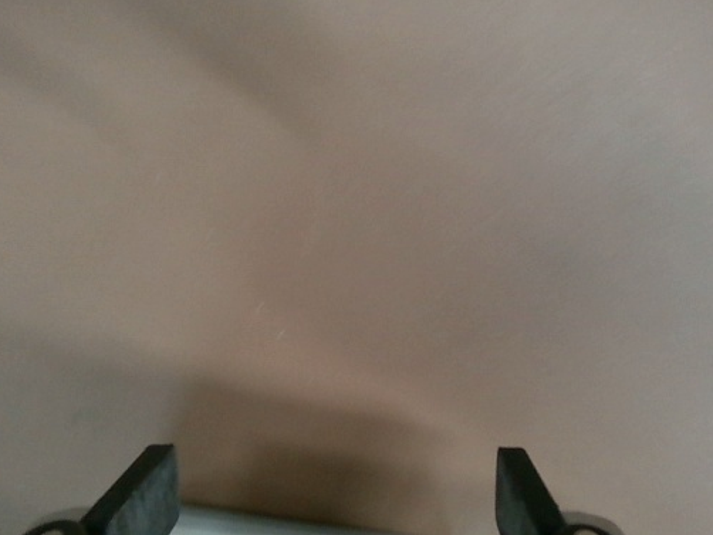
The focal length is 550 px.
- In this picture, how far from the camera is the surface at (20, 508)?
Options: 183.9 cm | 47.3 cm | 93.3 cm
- 47.3 cm
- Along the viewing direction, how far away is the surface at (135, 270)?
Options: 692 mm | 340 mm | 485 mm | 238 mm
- 340 mm
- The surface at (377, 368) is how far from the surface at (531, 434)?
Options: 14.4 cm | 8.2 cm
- 14.4 cm
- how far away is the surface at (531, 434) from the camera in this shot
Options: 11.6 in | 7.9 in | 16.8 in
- 16.8 in
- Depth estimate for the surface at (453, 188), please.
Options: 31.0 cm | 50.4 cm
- 31.0 cm
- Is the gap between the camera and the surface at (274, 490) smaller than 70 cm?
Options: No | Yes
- Yes
